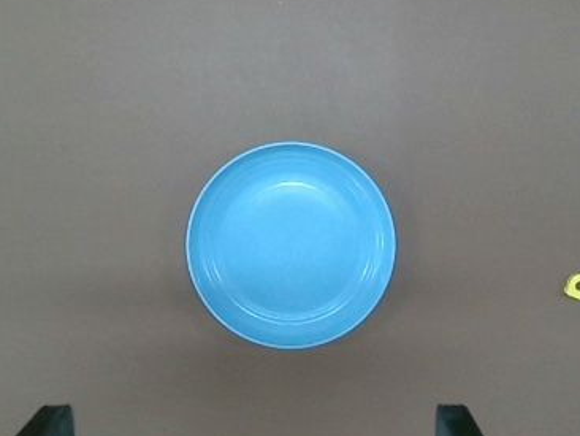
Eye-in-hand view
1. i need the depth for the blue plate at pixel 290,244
59.9cm
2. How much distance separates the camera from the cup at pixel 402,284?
Can't see any cup
